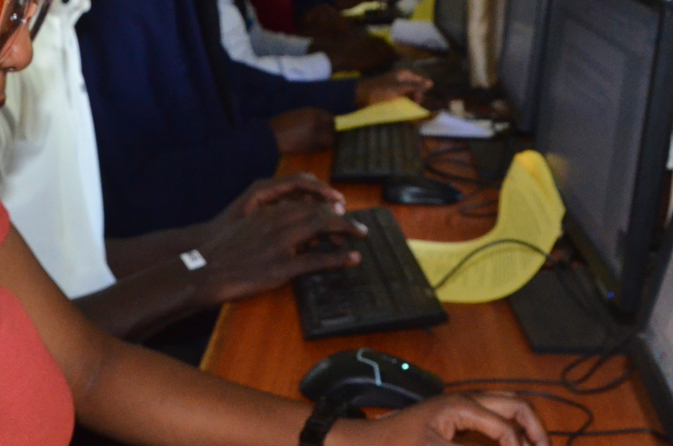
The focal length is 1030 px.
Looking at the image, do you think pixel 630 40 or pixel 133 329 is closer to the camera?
pixel 630 40

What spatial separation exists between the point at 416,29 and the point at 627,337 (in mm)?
2644

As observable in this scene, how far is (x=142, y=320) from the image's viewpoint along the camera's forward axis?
1.46 metres

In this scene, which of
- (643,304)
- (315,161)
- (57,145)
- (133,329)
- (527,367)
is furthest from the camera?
(315,161)

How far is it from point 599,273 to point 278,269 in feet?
1.52

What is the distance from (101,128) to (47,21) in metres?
0.28

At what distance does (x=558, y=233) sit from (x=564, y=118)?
0.63 ft

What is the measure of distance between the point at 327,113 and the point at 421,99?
1.32 ft

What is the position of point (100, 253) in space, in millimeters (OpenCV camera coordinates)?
(-400, 51, 1767)

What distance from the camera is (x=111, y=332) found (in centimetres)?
146

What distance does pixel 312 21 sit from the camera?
3915 mm

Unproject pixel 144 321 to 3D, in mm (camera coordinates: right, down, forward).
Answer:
(-269, 137, 1465)

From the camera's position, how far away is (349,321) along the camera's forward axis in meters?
1.29

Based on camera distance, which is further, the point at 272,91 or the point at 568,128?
the point at 272,91

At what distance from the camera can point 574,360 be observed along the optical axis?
1199mm

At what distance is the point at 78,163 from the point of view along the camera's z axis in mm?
1793

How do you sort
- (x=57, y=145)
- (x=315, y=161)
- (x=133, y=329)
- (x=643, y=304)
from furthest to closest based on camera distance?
(x=315, y=161) > (x=57, y=145) > (x=133, y=329) > (x=643, y=304)

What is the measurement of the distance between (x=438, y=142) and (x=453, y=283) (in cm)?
87

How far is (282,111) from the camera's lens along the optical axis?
8.34 feet

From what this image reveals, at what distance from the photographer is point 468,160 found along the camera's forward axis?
6.78ft

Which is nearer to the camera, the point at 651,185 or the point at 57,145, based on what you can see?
the point at 651,185

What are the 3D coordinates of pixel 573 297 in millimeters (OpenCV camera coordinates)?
(305, 95, 1338)

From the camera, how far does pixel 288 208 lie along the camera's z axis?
60.1 inches
